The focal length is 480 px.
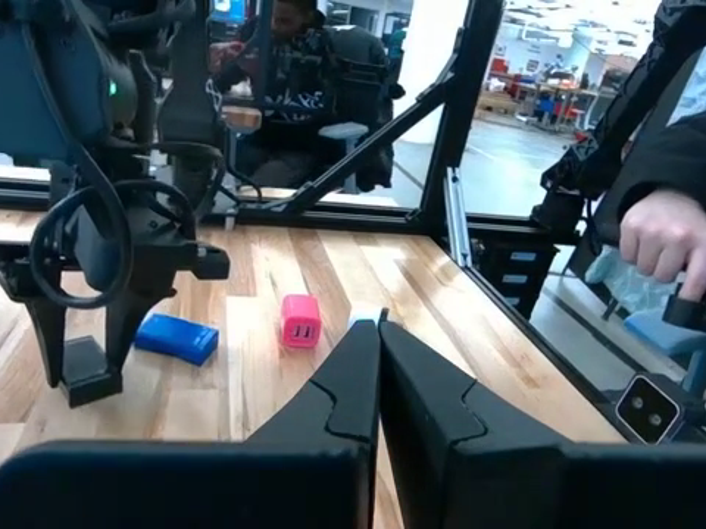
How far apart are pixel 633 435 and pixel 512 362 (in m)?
0.12

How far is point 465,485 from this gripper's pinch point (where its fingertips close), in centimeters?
5.5

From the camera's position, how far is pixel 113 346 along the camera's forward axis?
1.046 feet

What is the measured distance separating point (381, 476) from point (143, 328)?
8.73 inches

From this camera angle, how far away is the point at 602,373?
6.779 ft

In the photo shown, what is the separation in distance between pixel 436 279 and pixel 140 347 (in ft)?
1.20

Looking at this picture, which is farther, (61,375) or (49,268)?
(61,375)

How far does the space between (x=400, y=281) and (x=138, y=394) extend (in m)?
0.34

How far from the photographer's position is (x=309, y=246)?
64.1cm

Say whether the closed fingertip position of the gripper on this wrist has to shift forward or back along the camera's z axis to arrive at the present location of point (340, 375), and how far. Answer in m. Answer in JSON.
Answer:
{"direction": "back", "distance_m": 0.032}

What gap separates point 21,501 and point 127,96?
0.845 ft

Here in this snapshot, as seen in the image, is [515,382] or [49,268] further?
[515,382]

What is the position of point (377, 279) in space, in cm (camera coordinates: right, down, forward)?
(2.8, 1.9, 58.4)

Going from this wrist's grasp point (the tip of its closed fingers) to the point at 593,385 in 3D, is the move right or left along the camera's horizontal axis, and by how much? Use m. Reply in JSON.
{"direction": "right", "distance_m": 0.218}

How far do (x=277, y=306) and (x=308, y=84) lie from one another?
1.35 metres

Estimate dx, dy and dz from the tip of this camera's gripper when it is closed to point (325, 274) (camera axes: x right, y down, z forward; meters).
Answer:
(-0.039, -0.009, 0.462)

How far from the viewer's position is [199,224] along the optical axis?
25.24 inches

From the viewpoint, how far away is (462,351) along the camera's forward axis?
0.47 metres

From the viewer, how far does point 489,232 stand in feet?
2.54

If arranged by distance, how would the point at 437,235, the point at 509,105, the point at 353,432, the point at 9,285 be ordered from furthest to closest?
the point at 509,105 → the point at 437,235 → the point at 9,285 → the point at 353,432

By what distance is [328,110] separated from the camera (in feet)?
5.56

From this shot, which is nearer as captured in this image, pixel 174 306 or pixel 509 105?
pixel 174 306

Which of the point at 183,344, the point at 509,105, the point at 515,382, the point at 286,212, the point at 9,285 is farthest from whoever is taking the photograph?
the point at 509,105

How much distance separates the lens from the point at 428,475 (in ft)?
0.23

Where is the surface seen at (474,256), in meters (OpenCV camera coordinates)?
(0.195, -0.013, 0.783)

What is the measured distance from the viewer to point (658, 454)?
0.120ft

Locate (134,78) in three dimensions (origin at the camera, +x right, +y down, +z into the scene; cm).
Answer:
(-12.5, -10.6, 26.5)
